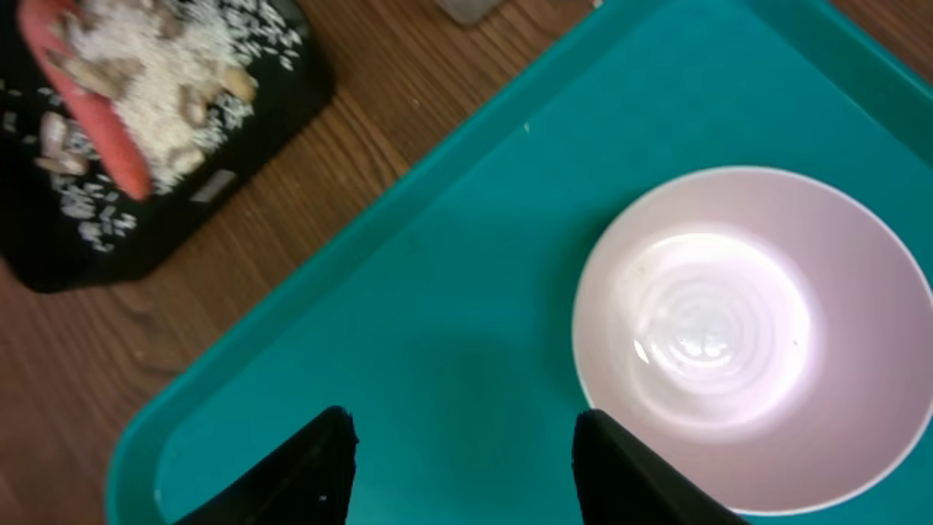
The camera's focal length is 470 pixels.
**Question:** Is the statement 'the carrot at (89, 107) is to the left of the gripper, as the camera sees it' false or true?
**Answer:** true

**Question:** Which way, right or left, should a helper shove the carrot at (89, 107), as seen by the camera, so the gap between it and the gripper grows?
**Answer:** left

